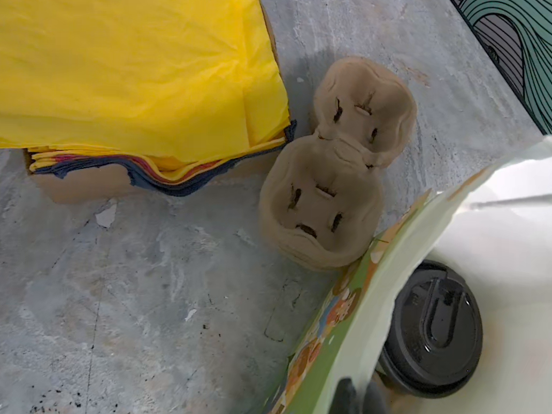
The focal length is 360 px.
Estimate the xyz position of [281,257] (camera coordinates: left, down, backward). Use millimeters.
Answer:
(-9, 47, -377)

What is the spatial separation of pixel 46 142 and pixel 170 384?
203 mm

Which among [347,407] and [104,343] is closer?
[347,407]

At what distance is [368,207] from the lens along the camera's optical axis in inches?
13.34

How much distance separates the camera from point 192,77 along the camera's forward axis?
0.38m

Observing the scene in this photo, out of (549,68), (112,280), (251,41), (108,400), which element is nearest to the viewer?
(108,400)

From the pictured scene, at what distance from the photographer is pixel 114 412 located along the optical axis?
0.33 m

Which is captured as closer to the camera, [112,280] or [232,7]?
[112,280]

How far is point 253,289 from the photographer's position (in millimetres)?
364

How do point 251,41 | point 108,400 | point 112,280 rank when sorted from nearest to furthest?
point 108,400, point 112,280, point 251,41

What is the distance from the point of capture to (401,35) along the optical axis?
0.50 m

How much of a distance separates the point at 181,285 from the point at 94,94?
0.572 feet

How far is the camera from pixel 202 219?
1.241ft

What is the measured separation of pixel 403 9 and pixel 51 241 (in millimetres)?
517

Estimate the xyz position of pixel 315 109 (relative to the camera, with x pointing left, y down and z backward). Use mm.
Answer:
(-45, -97, -378)

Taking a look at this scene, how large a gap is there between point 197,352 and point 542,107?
2.060 feet

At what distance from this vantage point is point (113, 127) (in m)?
0.34

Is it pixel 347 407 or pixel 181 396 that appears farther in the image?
pixel 181 396

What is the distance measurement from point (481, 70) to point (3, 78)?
56.7 cm

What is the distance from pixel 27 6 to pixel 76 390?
0.30 metres

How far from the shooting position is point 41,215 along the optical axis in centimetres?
36.3

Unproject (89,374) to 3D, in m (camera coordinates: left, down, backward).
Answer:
(0.141, 0.123, -0.332)

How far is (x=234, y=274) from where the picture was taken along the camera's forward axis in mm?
366
